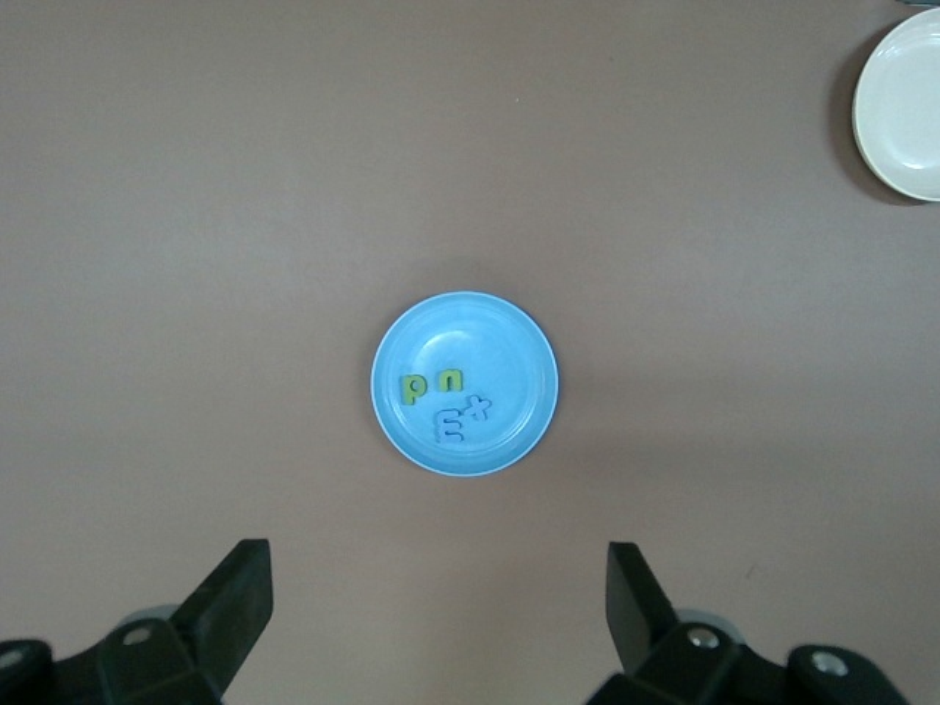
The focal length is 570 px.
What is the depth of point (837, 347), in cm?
64.8
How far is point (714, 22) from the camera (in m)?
0.611
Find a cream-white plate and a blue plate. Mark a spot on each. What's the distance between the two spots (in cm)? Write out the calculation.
Cream-white plate: pixel (896, 110), depth ≈ 62.3 cm
Blue plate: pixel (464, 370), depth ≈ 62.8 cm
Difference across the image ≈ 55.6 cm
Depth difference = 62.8 - 62.3 = 0.5 cm
Straight-line distance = √(difference across the image² + depth difference²) = √(55.6² + 0.5²) = 55.6 cm
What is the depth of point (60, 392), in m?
0.617
